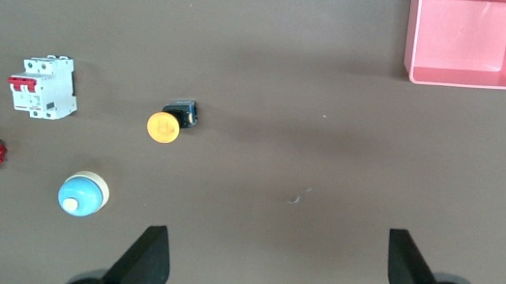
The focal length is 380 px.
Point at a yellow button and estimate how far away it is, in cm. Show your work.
Location: (163, 128)
Edge pixels: (147, 127), (179, 127)
Size in pixels = 179 - 147 = 32 px
Actual size ≈ 3.9 cm
Depth = focal length · actual size / size in pixels = 380 · 3.9 / 32 = 46.3 cm
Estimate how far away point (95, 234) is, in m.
0.579
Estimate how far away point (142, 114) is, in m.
0.525
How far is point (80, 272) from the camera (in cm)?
59.9
